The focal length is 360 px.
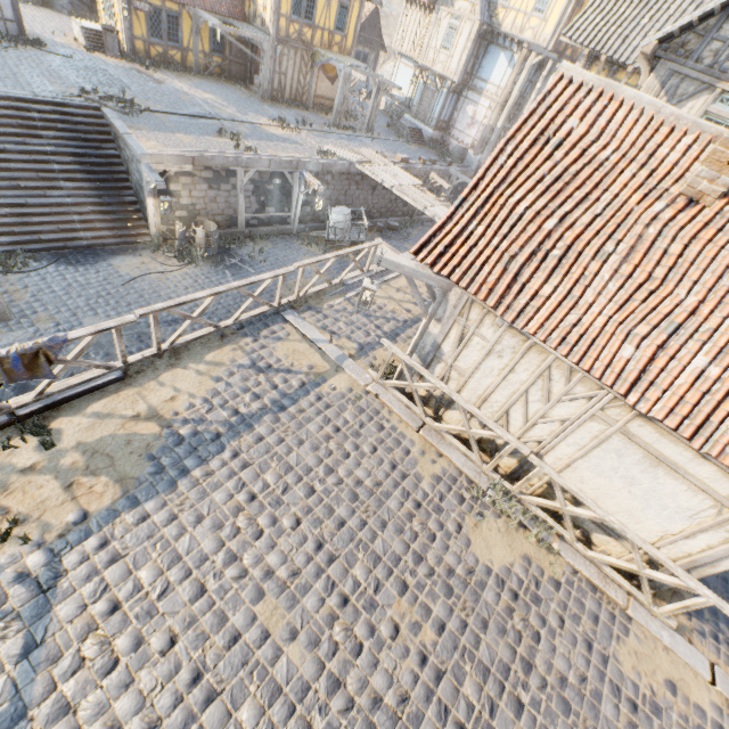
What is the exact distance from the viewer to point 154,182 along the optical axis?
12.2 m

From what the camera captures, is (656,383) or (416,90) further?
(416,90)

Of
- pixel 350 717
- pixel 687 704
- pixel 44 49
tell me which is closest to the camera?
pixel 350 717

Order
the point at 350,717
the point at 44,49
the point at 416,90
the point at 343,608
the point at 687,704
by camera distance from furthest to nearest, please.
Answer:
the point at 416,90
the point at 44,49
the point at 687,704
the point at 343,608
the point at 350,717

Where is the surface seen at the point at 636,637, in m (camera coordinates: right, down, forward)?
(4.45, 4.47, 5.97)

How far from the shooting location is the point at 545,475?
22.4 ft

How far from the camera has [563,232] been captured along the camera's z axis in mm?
5949

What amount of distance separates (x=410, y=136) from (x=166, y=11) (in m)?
15.3

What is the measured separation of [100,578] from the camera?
447 cm

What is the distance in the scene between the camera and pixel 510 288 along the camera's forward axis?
19.6ft

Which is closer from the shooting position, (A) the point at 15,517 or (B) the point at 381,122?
(A) the point at 15,517

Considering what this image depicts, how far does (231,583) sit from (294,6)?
26.8 meters

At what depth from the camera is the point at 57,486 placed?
5000mm

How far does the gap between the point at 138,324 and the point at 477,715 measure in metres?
12.5

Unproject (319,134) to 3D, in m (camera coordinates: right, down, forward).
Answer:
(-2.51, -12.78, 20.30)

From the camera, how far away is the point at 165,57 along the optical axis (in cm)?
2017

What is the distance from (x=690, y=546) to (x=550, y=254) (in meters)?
5.09

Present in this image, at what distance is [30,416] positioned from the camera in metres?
5.48

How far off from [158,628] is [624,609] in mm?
7209

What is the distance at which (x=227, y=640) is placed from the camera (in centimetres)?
442

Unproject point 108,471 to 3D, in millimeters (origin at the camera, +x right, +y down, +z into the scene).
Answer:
(-3738, 1557, 5328)

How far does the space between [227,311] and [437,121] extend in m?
22.1
